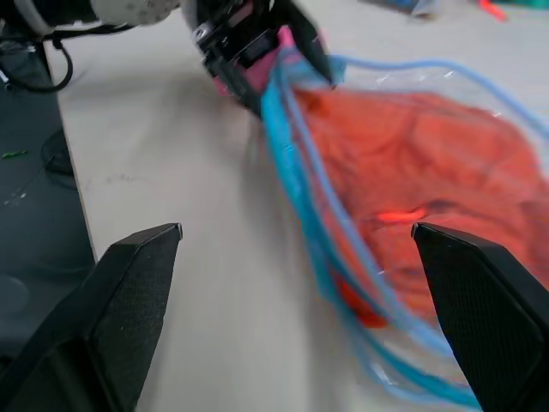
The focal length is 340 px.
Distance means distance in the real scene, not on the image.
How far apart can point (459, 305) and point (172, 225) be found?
0.08 m

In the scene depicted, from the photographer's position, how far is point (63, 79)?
1.058ft

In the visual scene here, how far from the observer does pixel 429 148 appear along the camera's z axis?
0.24m

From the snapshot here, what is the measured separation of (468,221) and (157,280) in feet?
0.63

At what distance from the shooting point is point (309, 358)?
16.7 cm

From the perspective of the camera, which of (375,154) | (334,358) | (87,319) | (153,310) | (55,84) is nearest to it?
(87,319)

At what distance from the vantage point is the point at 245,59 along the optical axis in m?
0.24

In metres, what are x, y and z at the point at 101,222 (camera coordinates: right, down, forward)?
(-0.113, 0.012, 0.226)

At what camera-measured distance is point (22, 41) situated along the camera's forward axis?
271 mm

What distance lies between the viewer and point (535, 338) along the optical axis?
57 mm

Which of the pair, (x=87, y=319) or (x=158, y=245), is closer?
(x=87, y=319)

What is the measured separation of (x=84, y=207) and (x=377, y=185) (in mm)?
202

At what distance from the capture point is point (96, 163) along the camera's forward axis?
26.9cm

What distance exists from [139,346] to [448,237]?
77 mm

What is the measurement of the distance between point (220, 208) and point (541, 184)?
0.22m

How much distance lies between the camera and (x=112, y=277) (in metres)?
0.07

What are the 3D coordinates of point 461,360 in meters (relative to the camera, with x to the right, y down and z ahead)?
(0.044, 0.035, 0.076)

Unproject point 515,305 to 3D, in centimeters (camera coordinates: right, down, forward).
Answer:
(4.5, 1.9, 6.1)

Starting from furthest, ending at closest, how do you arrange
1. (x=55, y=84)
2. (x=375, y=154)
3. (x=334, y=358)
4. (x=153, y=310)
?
(x=55, y=84), (x=375, y=154), (x=334, y=358), (x=153, y=310)

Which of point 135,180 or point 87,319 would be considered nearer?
point 87,319

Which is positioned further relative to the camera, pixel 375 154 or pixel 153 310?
pixel 375 154

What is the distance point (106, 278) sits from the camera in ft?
0.21
